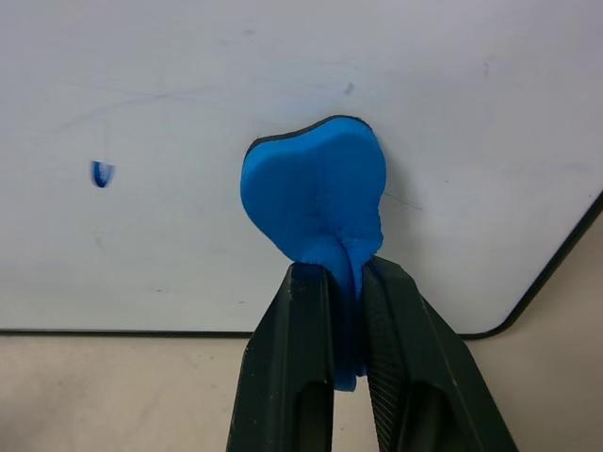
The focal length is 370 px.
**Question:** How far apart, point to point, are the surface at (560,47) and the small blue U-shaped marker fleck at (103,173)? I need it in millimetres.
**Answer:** 117

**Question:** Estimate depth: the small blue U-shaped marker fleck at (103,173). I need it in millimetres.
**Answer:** 103

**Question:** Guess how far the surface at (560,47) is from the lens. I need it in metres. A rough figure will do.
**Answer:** 0.08

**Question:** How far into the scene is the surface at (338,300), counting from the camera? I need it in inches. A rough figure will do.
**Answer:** 3

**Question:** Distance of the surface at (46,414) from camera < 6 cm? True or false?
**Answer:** False.

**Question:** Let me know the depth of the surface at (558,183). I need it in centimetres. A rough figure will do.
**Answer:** 10

